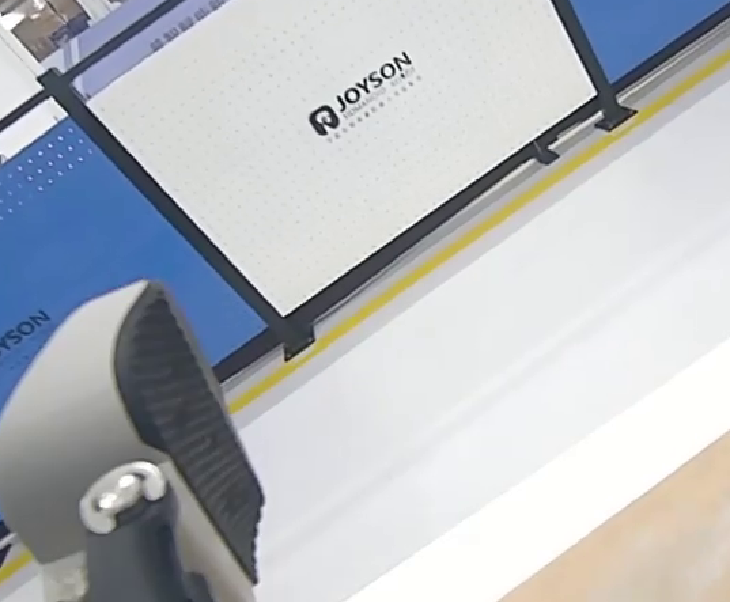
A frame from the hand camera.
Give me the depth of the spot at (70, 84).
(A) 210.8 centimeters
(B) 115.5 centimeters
A
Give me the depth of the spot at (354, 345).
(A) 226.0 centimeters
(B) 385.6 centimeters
A
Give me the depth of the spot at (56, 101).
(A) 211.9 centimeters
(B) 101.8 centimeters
A
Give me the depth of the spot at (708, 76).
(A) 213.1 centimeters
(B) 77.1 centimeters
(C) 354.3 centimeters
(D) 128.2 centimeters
A
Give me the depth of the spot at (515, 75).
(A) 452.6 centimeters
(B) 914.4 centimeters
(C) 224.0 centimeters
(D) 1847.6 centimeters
C
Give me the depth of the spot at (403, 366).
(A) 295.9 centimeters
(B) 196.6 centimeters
B
